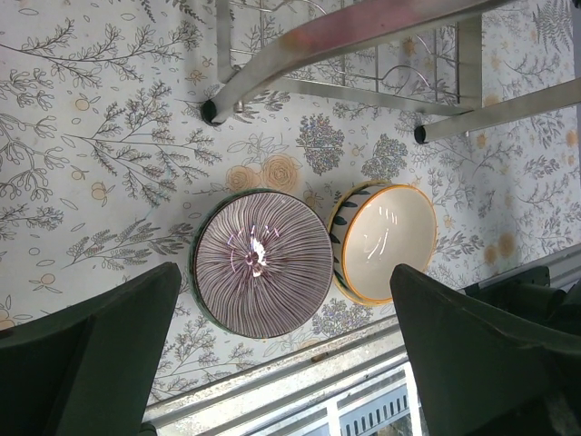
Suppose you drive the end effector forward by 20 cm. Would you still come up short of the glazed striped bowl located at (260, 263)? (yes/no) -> No.
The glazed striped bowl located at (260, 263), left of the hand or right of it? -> Left.
